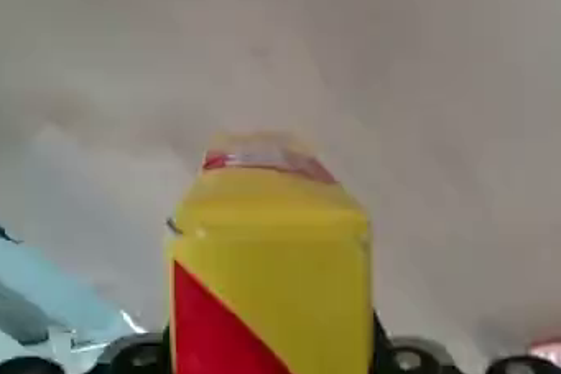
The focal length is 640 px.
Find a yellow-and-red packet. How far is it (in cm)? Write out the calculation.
Location: (268, 249)
Endpoints: (171, 309), (370, 309)
Size in pixels = 370 - 171 = 199 px
Real size: about 3.1 cm
Distance = focal length * real size / size in pixels = 640 * 3.1 / 199 = 10.0 cm
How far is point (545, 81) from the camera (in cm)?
60.1
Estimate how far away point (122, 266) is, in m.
0.914
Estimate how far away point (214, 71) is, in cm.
64.9
